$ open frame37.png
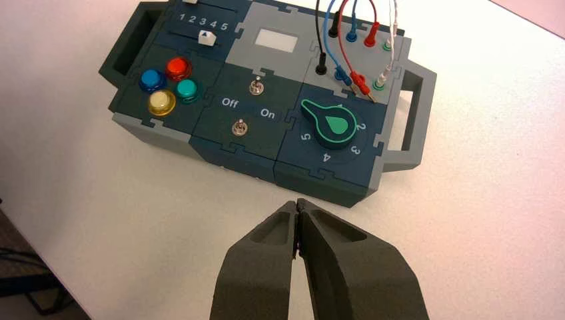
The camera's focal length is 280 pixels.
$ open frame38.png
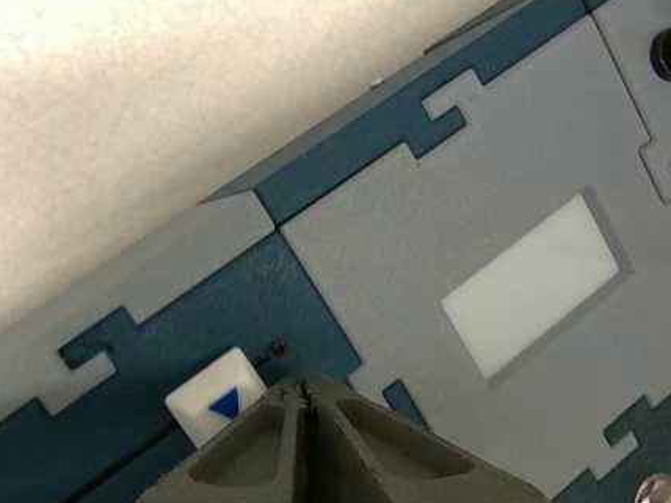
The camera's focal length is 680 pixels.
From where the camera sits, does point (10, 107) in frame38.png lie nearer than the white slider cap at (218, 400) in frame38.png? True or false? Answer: false
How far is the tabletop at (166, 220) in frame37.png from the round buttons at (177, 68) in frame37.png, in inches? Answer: Around 7.6 in, point to point.
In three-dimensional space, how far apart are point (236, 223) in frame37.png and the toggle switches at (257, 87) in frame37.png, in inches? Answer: My estimate is 6.8 in.
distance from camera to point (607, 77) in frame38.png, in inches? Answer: Approximately 7.2 in.
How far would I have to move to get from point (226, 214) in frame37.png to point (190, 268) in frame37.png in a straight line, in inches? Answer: Looks like 3.1 in.
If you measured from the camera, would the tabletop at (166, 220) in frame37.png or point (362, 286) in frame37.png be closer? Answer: Closer: point (362, 286) in frame37.png
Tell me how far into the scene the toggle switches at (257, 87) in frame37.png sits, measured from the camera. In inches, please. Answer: 12.9 in.
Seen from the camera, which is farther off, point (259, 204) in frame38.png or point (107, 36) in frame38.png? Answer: Point (107, 36) in frame38.png lies farther out.
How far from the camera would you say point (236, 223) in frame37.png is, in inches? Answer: Depth: 14.4 in.
